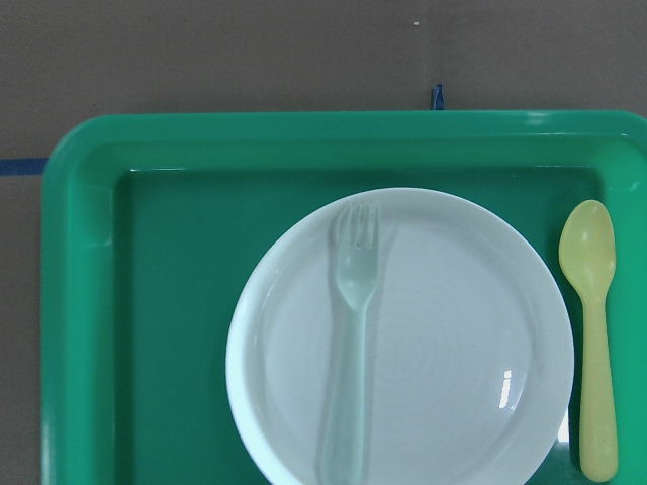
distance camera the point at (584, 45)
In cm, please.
27.7 cm
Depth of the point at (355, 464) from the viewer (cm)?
26.0 cm
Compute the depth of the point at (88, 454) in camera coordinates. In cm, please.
24.8 cm
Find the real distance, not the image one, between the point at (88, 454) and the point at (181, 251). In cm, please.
11.8 cm
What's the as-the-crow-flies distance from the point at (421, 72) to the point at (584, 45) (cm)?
9.9 cm
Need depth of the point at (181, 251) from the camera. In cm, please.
26.9 cm
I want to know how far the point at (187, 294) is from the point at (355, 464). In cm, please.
13.4 cm
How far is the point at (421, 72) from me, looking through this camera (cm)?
27.5 cm
